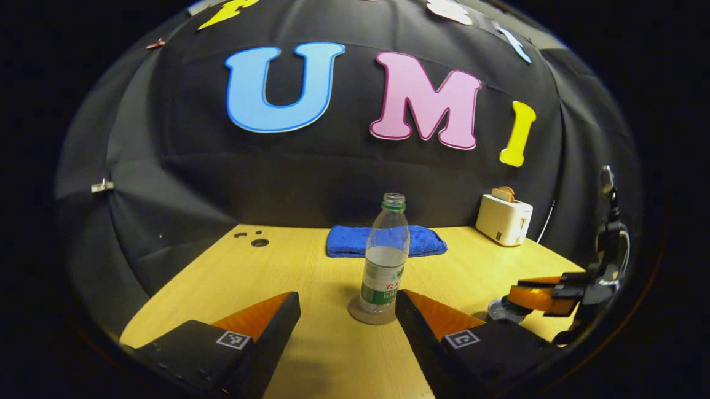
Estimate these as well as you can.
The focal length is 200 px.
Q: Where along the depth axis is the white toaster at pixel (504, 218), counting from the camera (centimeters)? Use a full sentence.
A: The white toaster at pixel (504, 218) sits 39.9 cm from the camera.
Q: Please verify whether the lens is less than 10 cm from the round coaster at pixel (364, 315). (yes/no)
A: No.
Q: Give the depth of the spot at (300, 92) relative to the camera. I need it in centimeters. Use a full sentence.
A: The distance between the lens and the spot at (300, 92) is 33.5 cm.
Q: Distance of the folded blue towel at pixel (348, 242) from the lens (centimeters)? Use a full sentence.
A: The folded blue towel at pixel (348, 242) appears at a camera distance of 38.9 cm.
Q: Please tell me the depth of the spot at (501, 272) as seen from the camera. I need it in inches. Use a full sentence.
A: The z-distance from the camera to the spot at (501, 272) is 12.0 in.
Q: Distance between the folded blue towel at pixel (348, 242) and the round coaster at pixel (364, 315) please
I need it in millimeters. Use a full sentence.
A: The estimated distance from the round coaster at pixel (364, 315) to the folded blue towel at pixel (348, 242) is 191 mm.
